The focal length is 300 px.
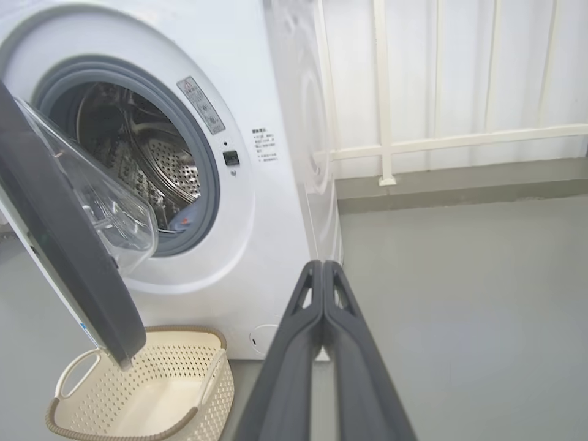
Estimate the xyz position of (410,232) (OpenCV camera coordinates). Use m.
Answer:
(0.409, 0.042, 1.032)

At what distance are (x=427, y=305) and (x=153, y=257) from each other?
618 millimetres

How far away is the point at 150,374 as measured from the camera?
659mm

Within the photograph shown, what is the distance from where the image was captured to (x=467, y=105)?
1068 millimetres

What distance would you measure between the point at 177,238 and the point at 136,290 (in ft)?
0.497

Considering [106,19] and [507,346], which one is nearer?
[106,19]

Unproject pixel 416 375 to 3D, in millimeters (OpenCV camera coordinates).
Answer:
(233, 295, 555)

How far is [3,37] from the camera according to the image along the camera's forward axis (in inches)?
15.73

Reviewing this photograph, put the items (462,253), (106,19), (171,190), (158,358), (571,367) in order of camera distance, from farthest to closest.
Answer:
(462,253), (171,190), (158,358), (571,367), (106,19)

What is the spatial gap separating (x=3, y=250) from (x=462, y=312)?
1881 millimetres

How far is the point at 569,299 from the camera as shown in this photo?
2.063ft

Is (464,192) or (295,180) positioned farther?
(464,192)

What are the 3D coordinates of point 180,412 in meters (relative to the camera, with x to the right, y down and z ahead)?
(-0.221, 0.376, 0.595)

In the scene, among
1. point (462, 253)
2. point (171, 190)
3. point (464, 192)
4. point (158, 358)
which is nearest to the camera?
point (158, 358)

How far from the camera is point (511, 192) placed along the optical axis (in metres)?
1.062

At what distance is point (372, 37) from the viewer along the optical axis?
0.998 m

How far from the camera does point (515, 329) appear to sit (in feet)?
1.945

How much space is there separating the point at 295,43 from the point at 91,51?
287mm

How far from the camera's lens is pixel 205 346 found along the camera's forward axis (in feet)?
1.995

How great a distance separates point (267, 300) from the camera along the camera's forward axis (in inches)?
21.55

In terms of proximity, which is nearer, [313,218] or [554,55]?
[313,218]

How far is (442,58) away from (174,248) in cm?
107.1

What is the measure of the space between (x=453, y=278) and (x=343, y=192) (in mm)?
538
